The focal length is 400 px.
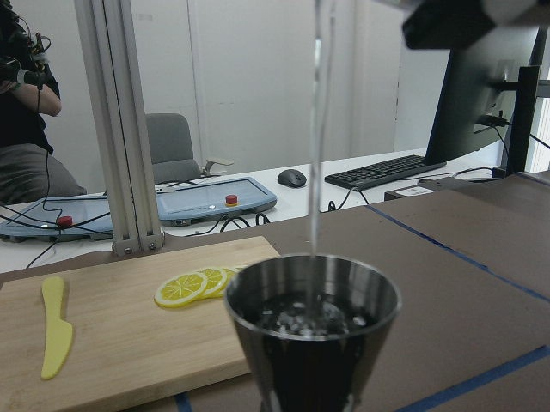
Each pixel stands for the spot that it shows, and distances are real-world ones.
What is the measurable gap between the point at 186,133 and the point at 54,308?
178.3cm

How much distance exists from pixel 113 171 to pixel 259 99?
2.203m

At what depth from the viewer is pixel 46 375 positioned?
1.071 ft

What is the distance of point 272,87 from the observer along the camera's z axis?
2.630m

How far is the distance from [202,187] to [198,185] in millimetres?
15

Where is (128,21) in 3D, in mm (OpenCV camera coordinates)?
(-176, -224, 478)

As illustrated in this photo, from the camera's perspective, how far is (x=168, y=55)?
2297 millimetres

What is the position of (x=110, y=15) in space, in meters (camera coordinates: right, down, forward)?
(-0.193, -0.227, 0.467)

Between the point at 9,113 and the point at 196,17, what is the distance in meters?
1.321

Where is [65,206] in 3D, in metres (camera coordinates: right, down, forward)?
(-0.523, -0.005, 0.996)

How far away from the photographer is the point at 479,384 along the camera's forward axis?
0.331m

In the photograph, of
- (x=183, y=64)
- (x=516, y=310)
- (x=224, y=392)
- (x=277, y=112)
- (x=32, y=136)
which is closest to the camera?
(x=224, y=392)

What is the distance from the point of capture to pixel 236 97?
2.546 m

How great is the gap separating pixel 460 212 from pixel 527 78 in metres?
0.470

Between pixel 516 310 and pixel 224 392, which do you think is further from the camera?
pixel 516 310

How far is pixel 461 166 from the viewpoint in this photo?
4.474ft

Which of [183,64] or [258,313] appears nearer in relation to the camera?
[258,313]

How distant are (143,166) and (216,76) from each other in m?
2.068

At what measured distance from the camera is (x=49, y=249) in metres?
0.841

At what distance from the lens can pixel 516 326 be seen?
1.315ft

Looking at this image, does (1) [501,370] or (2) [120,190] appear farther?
(2) [120,190]

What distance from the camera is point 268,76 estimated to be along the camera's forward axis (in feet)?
8.508

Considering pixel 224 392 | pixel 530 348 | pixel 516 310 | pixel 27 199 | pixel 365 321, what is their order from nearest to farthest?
pixel 365 321 → pixel 224 392 → pixel 530 348 → pixel 516 310 → pixel 27 199
